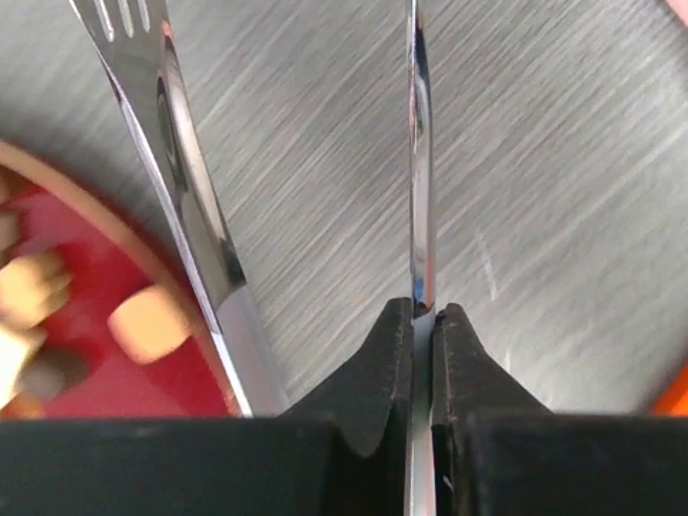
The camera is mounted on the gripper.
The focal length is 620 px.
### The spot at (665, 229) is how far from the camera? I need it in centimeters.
About 21.1 cm

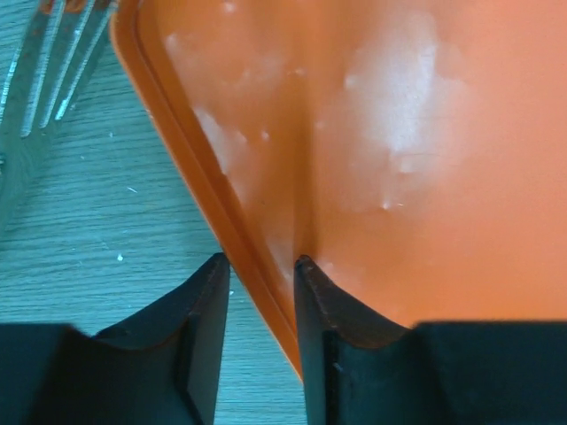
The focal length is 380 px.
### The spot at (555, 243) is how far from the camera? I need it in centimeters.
About 14.5 cm

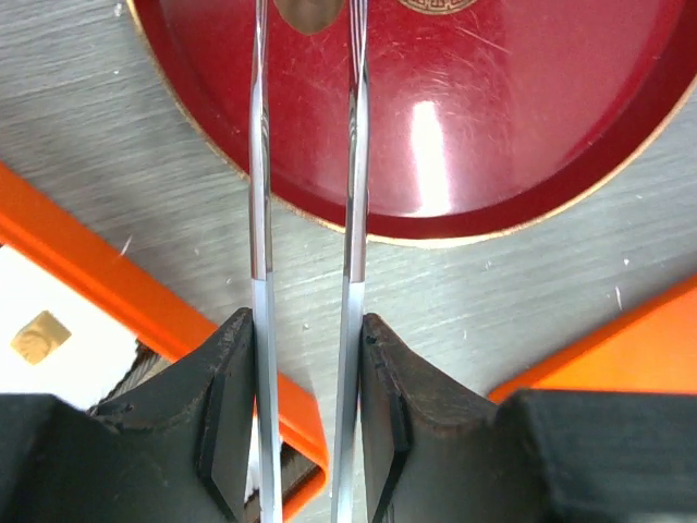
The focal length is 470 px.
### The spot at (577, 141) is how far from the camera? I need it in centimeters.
About 27.8 cm

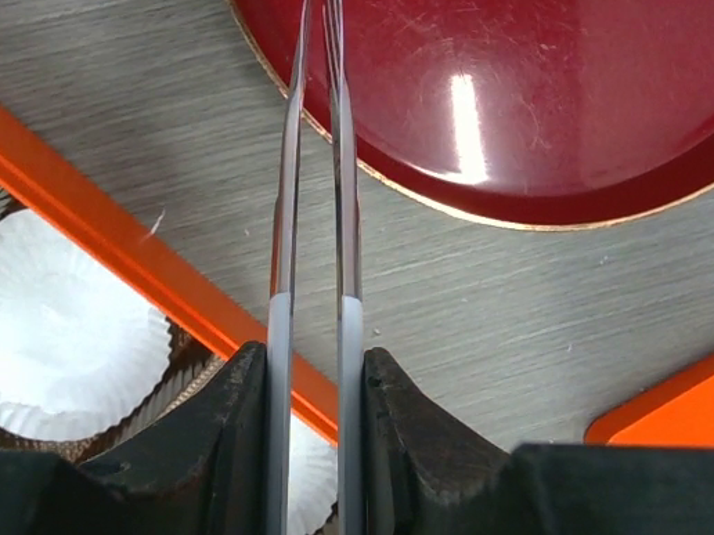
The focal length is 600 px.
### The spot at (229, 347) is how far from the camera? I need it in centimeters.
About 22.0 cm

